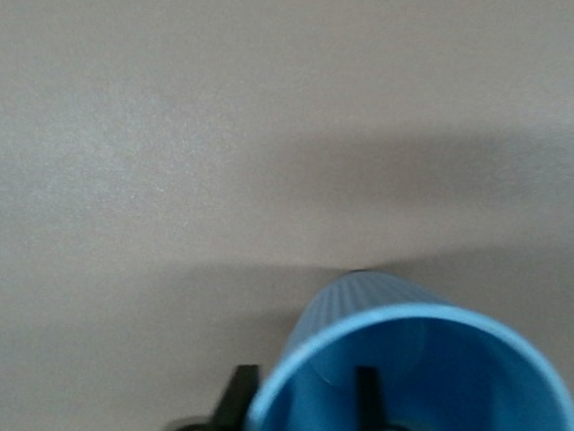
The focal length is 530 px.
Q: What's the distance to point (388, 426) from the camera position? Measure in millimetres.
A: 121 millimetres
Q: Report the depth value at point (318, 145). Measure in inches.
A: 8.5 inches
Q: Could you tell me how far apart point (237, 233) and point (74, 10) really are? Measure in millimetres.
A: 109 millimetres
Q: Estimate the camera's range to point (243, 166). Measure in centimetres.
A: 21.8 centimetres
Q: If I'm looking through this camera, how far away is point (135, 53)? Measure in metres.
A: 0.216 metres
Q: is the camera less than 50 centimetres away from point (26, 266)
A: yes
